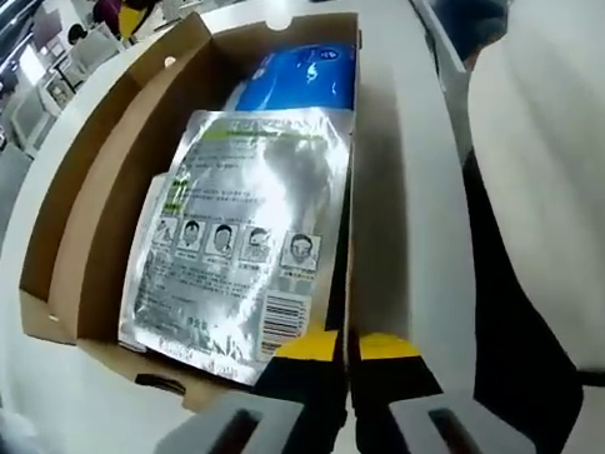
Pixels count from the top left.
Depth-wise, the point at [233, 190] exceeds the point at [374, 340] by 5.3 cm.
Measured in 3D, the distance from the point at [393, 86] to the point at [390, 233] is 17.6 cm.
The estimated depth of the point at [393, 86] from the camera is 25.2 cm.
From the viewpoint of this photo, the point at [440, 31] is 33.9 cm away.
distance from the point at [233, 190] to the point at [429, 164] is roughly 16.2 cm
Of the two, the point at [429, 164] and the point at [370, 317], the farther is the point at [429, 164].
